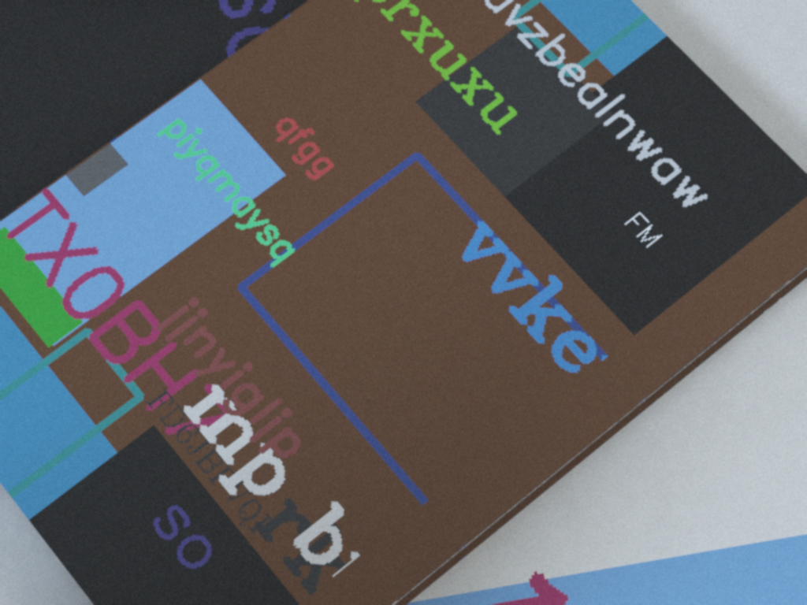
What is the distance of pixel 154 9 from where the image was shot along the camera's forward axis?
18.21 inches

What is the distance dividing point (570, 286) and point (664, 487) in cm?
5.0

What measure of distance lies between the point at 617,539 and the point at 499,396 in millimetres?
41

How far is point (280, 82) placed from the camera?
44.1 centimetres

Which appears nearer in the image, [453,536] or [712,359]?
[453,536]

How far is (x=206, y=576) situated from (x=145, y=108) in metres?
0.122

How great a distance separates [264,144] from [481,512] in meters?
0.103

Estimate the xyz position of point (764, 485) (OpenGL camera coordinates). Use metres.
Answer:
(0.081, -0.041, -0.414)

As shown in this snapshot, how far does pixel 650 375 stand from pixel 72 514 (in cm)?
13.2

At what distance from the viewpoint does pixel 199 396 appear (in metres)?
0.412

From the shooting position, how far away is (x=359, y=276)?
422 mm

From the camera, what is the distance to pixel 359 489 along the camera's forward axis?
40.3cm

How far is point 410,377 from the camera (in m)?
0.413

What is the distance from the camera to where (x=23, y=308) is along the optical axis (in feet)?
1.381

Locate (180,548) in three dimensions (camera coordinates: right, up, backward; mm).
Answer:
(-48, -53, -399)

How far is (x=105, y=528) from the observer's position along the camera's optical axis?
0.401 meters

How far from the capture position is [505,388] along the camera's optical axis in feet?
1.350

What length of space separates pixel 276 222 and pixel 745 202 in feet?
0.357

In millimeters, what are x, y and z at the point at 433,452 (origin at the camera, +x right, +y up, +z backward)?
(7, -33, -406)
